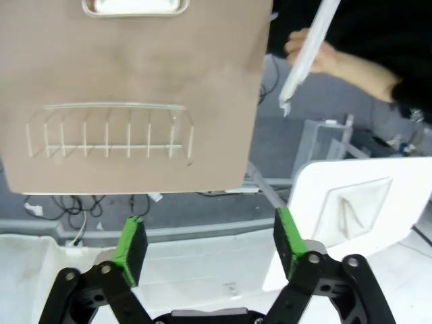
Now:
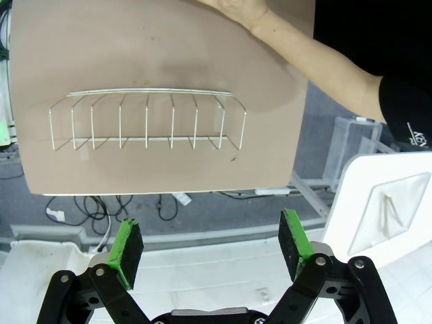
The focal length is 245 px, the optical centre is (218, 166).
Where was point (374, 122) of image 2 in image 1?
[344, 125]
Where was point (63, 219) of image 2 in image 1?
[41, 214]
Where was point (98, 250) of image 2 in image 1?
[74, 244]
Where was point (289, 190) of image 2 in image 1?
[258, 189]
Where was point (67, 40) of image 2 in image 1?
[42, 58]
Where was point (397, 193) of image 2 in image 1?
[357, 196]
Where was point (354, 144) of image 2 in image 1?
[323, 146]
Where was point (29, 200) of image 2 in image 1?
[8, 195]
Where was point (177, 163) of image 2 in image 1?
[137, 167]
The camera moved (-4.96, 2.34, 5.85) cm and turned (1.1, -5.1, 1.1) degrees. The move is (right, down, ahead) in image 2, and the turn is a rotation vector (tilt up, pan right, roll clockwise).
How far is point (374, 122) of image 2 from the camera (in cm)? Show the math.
Match in image 1: (344, 125)
Lens distortion: too large to triangulate
Depth ≈ 153.2 cm
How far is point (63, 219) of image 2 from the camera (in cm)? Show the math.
Match in image 1: (41, 214)
Lens distortion: too large to triangulate
Depth ≈ 145.0 cm
